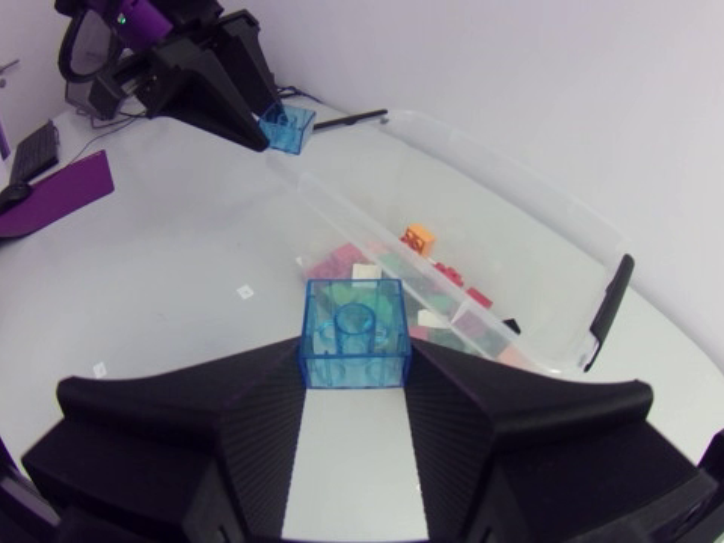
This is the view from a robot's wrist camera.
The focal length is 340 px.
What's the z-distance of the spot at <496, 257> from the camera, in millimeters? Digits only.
338

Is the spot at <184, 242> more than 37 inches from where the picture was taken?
no

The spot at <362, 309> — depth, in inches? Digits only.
4.3

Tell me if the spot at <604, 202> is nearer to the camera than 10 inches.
no

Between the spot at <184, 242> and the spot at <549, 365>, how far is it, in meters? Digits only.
0.448

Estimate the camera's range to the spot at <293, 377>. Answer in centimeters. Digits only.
8.7

